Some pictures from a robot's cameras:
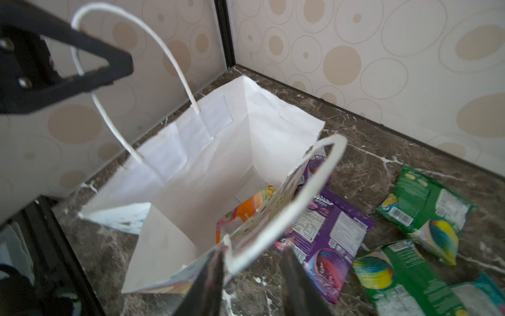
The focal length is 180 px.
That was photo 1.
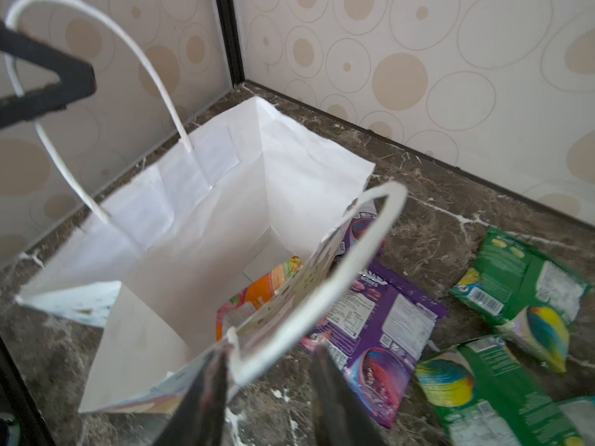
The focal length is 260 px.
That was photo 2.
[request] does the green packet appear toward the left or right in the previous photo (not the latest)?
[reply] right
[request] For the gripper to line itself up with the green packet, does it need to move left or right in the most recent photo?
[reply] right
